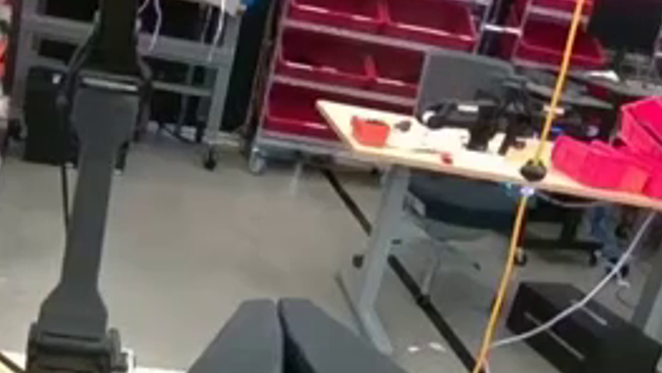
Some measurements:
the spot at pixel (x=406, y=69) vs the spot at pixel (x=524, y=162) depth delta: 1.64 m
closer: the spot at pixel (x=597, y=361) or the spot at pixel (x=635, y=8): the spot at pixel (x=597, y=361)
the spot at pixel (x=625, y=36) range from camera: 4.18 m
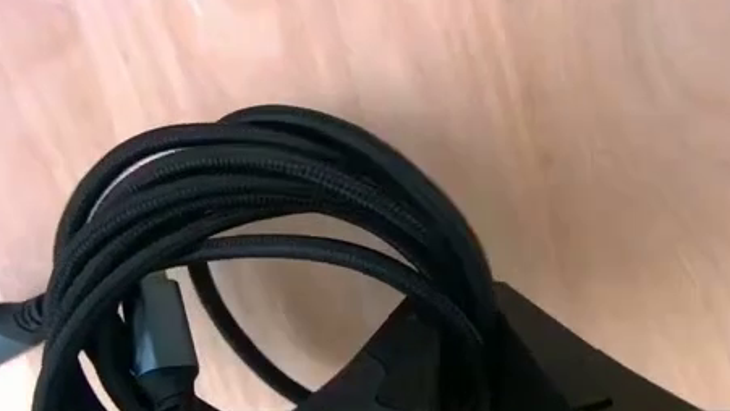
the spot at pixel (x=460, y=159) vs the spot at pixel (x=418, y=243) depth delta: 0.02 m
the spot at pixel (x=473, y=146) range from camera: 0.11 m
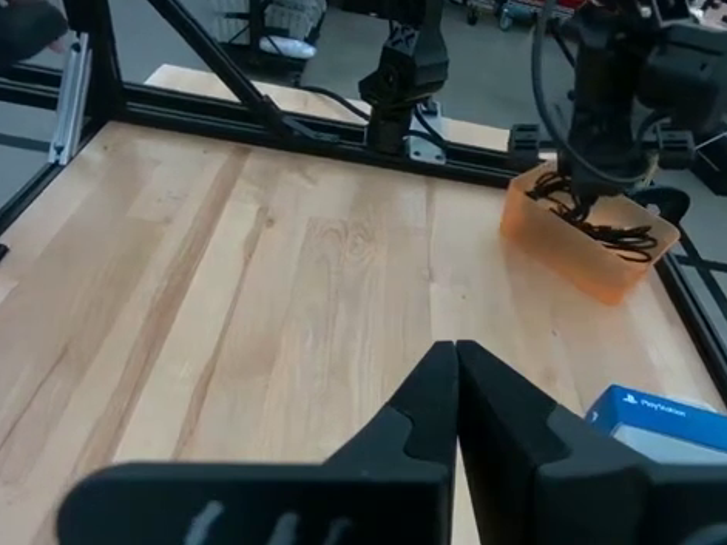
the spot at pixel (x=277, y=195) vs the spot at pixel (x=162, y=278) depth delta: 0.12 m
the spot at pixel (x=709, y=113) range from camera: 0.37 m
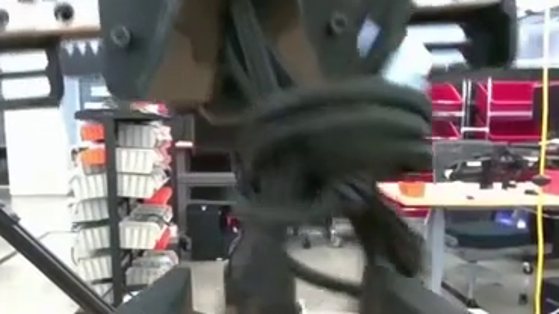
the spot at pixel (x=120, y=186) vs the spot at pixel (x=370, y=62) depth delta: 2.33 m
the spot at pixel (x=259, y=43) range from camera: 0.11 m
